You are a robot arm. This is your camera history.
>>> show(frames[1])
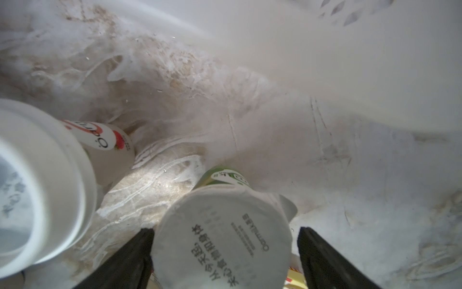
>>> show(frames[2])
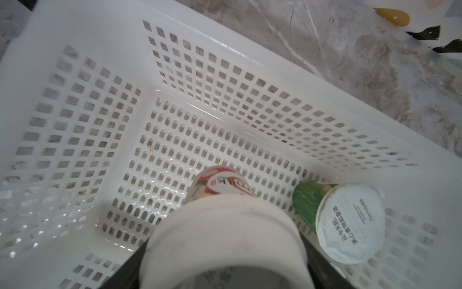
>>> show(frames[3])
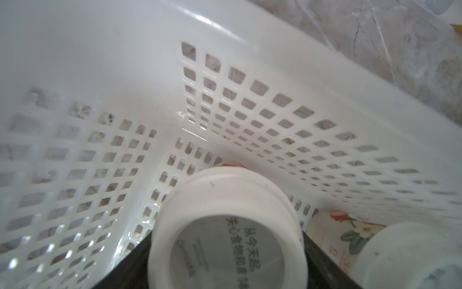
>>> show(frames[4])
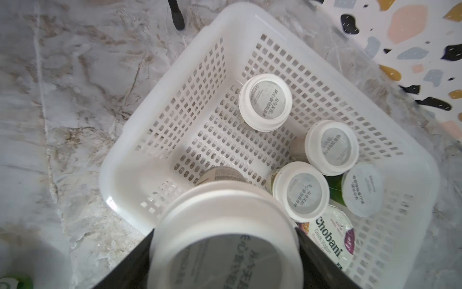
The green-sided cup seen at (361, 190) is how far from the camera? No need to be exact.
227 mm

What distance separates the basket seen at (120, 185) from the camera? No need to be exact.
158 mm

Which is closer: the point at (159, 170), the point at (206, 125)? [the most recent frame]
the point at (159, 170)

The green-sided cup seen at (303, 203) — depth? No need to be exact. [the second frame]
183 mm

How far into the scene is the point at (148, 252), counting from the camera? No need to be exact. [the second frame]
62 mm

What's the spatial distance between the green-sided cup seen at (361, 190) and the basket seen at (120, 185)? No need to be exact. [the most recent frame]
302 mm

